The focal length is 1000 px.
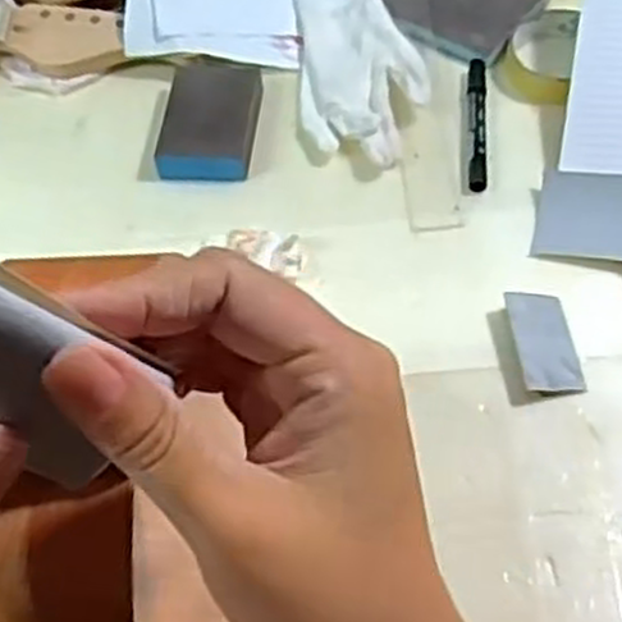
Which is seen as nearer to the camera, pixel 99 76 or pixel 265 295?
pixel 265 295

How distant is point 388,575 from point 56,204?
0.612 meters

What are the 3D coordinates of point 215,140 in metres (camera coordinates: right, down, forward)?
(-0.073, -0.131, 0.774)

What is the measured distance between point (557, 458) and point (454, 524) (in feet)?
0.261

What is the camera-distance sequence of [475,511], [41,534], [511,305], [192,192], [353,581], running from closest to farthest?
[353,581]
[41,534]
[475,511]
[511,305]
[192,192]

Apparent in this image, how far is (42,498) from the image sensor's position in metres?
0.319

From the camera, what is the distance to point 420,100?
778 mm

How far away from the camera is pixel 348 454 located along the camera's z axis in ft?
0.701

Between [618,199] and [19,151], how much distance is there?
46.1 cm

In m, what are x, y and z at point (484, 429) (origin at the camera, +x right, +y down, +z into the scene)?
(0.111, 0.076, 0.640)

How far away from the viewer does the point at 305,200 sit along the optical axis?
0.754 metres

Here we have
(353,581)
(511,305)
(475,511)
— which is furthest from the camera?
(511,305)

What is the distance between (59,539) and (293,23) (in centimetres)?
62.0

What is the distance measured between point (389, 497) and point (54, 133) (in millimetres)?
660

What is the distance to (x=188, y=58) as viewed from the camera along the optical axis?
0.815 m

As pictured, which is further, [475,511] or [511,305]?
[511,305]

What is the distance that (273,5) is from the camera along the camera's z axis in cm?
85.1

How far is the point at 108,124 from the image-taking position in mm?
805

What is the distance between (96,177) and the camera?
2.555 ft

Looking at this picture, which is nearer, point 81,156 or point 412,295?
point 412,295

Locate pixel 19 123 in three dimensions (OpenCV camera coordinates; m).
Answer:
(-0.237, -0.152, 0.816)

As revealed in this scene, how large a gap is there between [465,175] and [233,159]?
0.576 ft

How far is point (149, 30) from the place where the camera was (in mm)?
822
